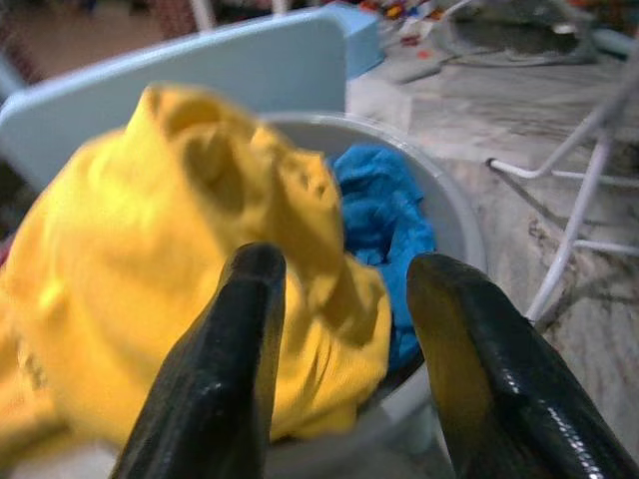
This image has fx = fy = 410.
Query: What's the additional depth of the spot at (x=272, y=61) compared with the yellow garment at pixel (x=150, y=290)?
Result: It's 28.2 centimetres deeper.
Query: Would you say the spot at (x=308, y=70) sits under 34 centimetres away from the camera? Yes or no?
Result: no
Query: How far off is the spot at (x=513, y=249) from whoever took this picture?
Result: Around 101.3 centimetres.
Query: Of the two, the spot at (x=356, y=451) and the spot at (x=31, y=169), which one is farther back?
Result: It would be the spot at (x=31, y=169).
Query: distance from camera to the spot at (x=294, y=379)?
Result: Somewhere near 18.5 centimetres.
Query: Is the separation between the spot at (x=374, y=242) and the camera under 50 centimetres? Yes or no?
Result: yes
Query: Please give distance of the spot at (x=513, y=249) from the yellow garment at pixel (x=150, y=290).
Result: About 100.6 centimetres, straight-line.
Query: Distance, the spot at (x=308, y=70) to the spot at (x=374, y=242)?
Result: They're about 23.5 centimetres apart.
